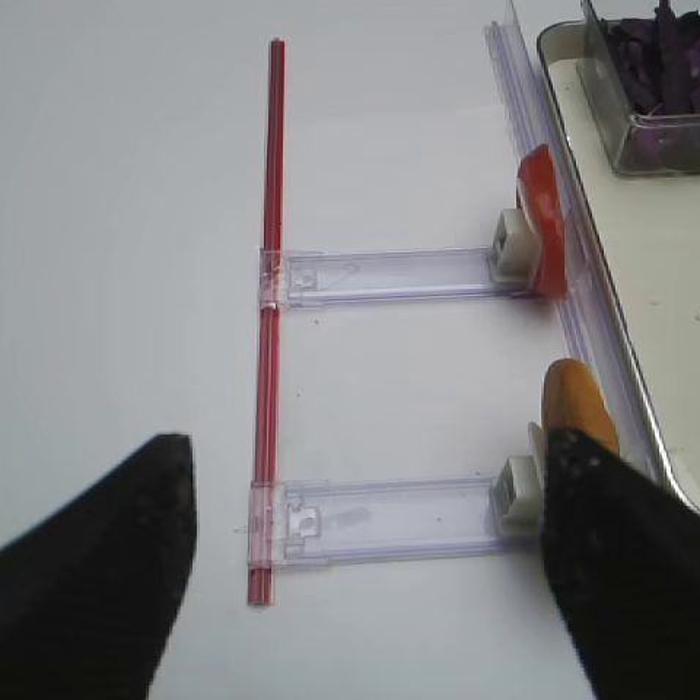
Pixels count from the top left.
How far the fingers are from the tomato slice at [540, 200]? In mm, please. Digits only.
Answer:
273
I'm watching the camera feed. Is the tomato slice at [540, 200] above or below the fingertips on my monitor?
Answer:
above
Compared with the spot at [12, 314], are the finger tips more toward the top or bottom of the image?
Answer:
bottom
